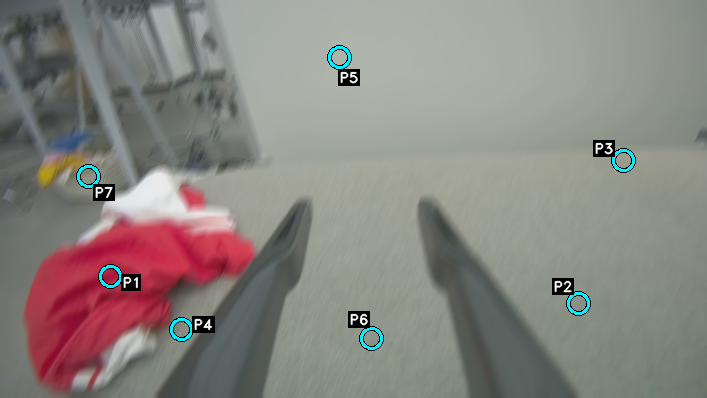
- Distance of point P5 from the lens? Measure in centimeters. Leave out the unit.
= 58.4
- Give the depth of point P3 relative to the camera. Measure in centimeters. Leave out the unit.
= 40.8
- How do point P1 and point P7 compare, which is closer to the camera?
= point P1
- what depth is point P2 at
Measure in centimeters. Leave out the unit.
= 22.0
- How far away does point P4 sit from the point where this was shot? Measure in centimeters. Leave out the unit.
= 23.6
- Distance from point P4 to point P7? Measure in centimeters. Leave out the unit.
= 119.7
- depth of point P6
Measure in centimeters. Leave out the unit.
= 21.7
